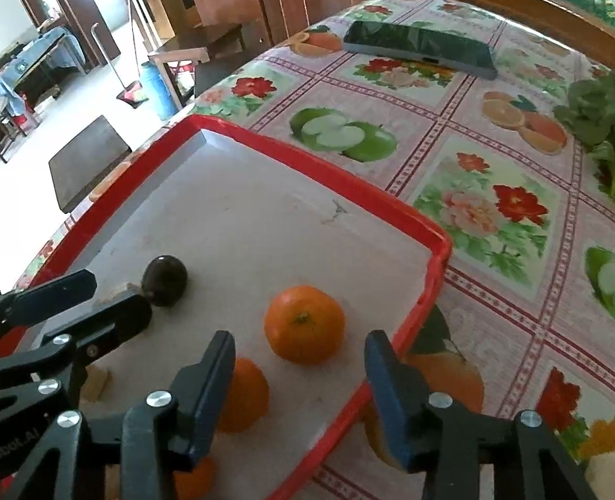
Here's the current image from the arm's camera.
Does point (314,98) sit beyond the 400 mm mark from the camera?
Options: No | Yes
No
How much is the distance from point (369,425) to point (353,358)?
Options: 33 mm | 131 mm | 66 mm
33 mm
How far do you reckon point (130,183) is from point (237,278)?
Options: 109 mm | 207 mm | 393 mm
109 mm
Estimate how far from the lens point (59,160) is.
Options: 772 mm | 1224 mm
772 mm
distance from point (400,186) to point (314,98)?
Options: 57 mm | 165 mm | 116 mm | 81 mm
116 mm
